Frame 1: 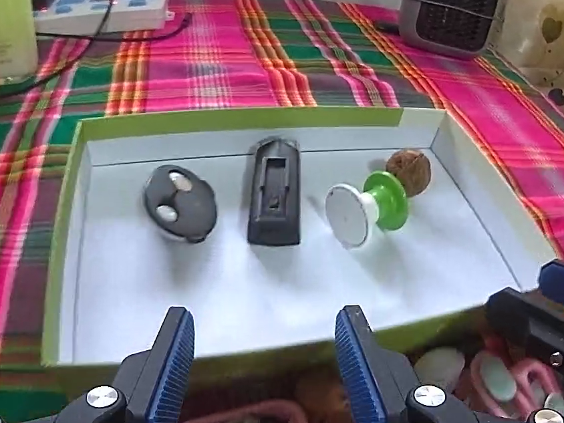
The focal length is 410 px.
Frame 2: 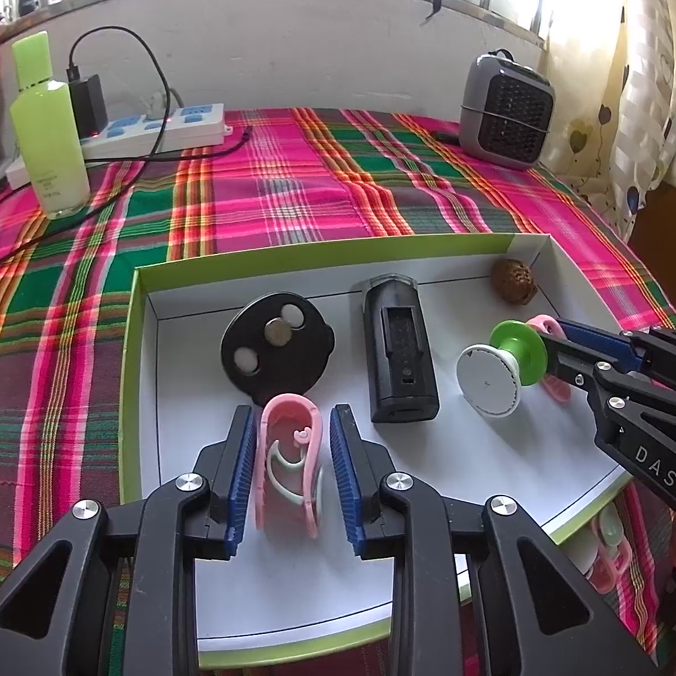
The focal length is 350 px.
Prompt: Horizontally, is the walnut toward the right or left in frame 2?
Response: right

